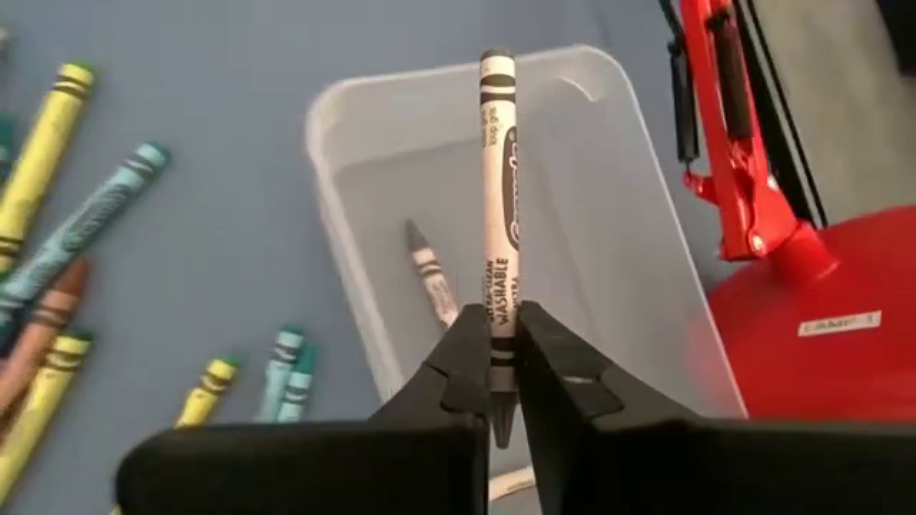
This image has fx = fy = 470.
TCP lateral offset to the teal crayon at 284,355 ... left 8cm
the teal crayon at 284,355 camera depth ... 18cm
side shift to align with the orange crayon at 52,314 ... left 15cm
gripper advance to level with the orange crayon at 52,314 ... 4cm
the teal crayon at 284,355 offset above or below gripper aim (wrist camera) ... down 4cm
